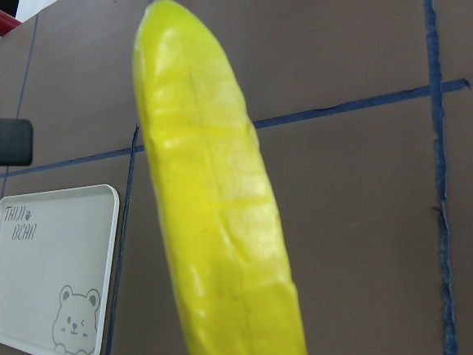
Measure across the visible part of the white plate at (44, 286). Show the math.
Real span ≈ 27.1 cm
Edge pixels: (34, 354), (56, 191)
Apparent span = √((56 − 34)² + (354 − 191)²) = 164 px
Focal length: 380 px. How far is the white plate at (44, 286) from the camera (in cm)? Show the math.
Distance = focal length × real span / apparent span = 380 × 27.1 / 164 = 62.8 cm
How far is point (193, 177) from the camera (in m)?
0.136
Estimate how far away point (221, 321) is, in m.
0.123
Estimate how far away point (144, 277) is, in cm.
50.4
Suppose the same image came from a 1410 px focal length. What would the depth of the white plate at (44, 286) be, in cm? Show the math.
Distance = focal length × real span / apparent span = 1410 × 27.1 / 164 = 233.0 cm
